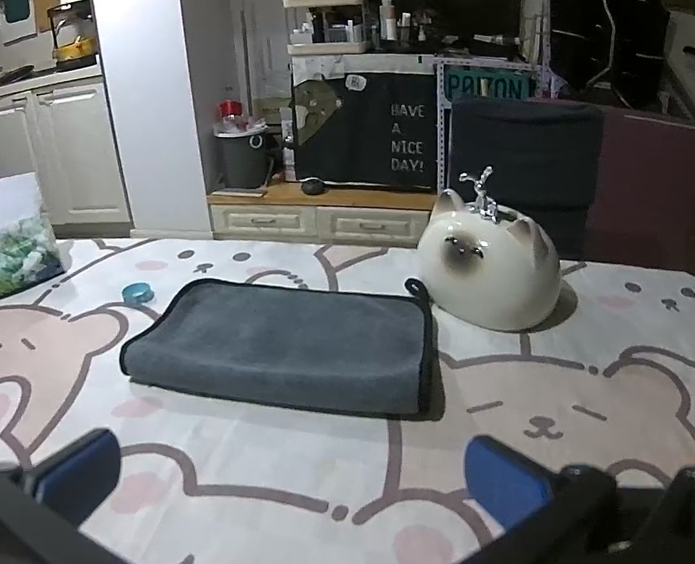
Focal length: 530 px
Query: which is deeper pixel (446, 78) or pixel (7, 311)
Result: pixel (446, 78)
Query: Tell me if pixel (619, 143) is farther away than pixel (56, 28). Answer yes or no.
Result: no
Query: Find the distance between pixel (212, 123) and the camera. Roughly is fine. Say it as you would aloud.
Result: two hundred thirty-two centimetres
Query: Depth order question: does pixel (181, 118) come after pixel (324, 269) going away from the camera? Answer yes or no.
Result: yes
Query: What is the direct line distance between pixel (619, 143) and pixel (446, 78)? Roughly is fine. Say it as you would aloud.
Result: seventy-one centimetres
